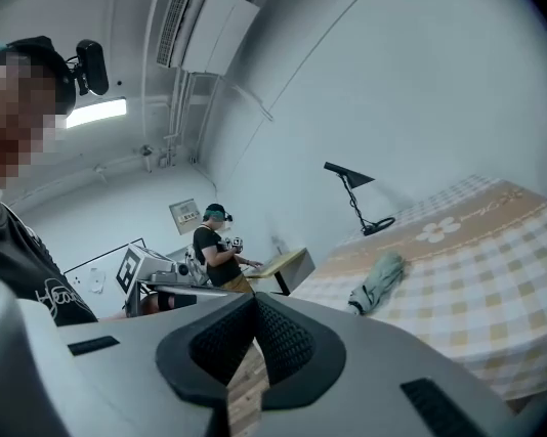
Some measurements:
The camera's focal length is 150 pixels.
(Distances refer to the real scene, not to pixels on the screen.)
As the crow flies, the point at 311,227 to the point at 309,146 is 2.6 feet.
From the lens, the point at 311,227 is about 5.3 feet away.
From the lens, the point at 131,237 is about 5.8 feet away.
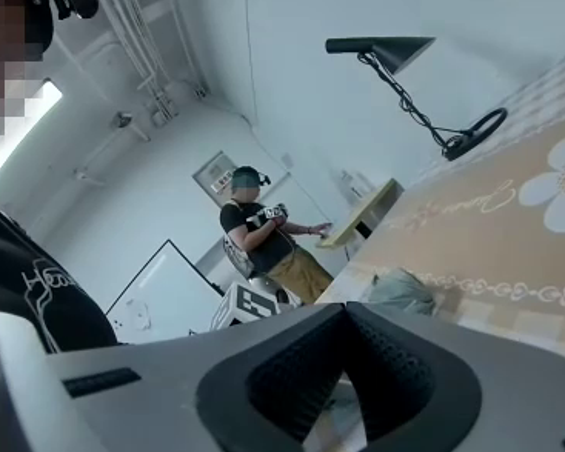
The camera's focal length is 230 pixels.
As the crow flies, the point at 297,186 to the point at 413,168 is 5.5 feet.
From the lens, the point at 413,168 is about 3.8 feet away.
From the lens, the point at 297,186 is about 9.0 feet away.
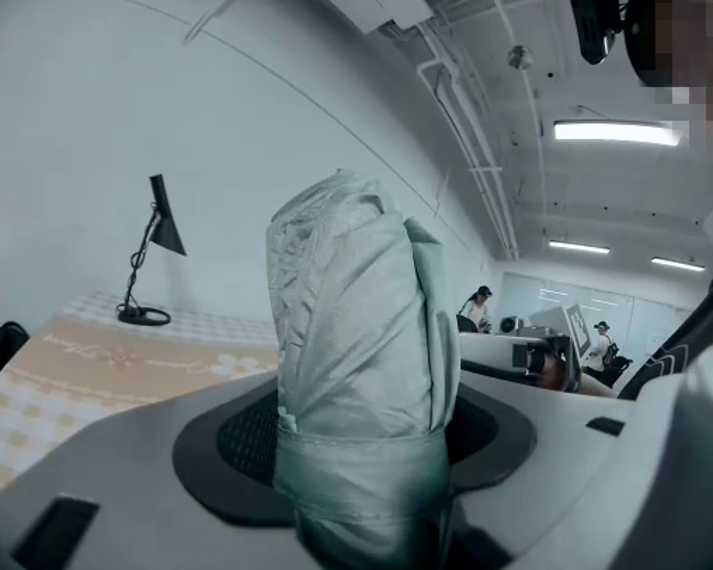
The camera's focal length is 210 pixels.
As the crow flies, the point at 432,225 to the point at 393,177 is 2.8 feet.
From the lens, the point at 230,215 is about 3.2 feet away.
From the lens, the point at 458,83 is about 3.7 feet away.
